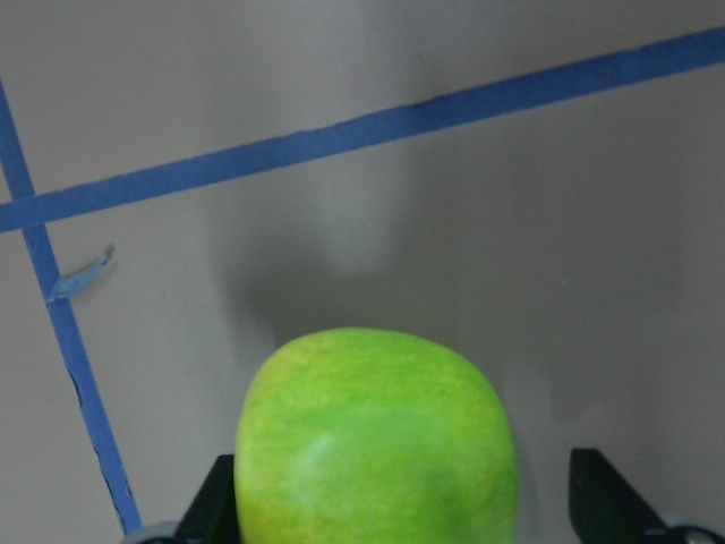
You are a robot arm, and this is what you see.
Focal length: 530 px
is the spot at [283, 346] nearer to camera compared to the spot at [274, 431]
Answer:
nope
Range to the spot at [44, 98], in mm? Digits only.
Answer:
176
In this picture, how far from the camera is the spot at [189, 332], in mm? Digits only.
Answer:
188
Give me the depth of the spot at [450, 241]. Answer in mm. Digits only.
Answer:
170
Estimate the camera's range to the spot at [222, 52]. Answer in mm. Digits only.
Answer:
167
